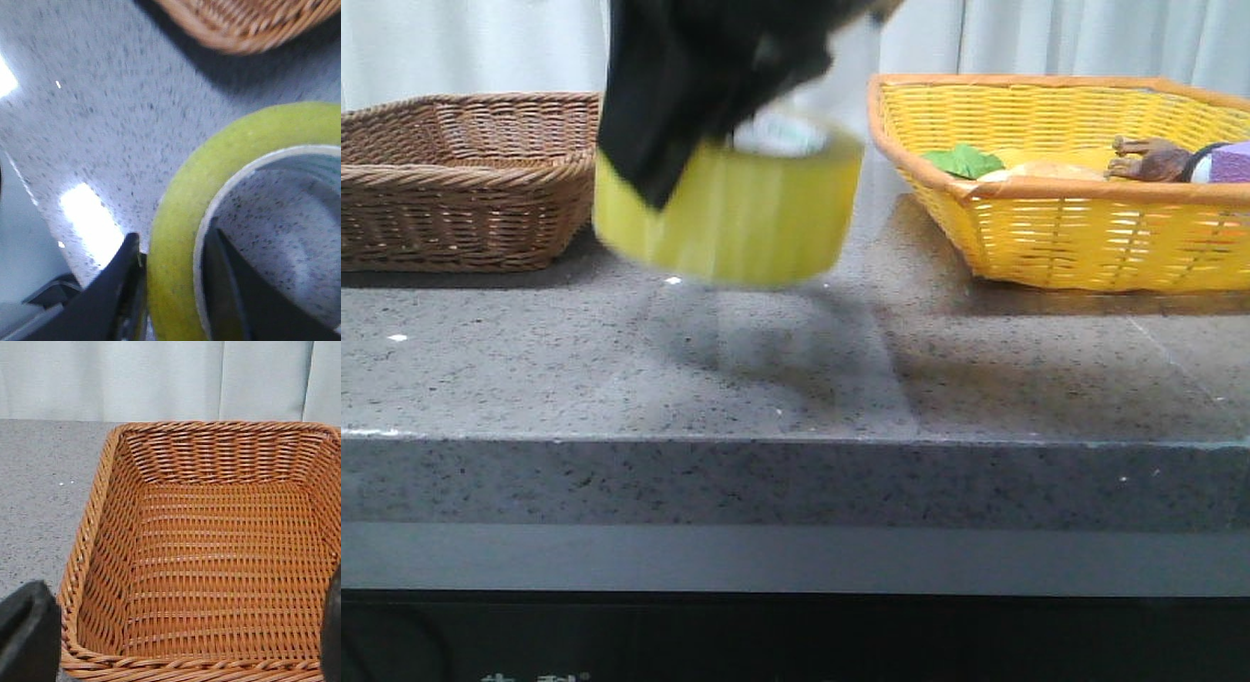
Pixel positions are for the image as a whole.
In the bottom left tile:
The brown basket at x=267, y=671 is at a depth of 10.9 inches.
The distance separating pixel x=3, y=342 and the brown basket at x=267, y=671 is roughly 22.1 inches.
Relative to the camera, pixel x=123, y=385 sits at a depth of 28.2 inches.
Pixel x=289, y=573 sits 17.2 inches from the camera.
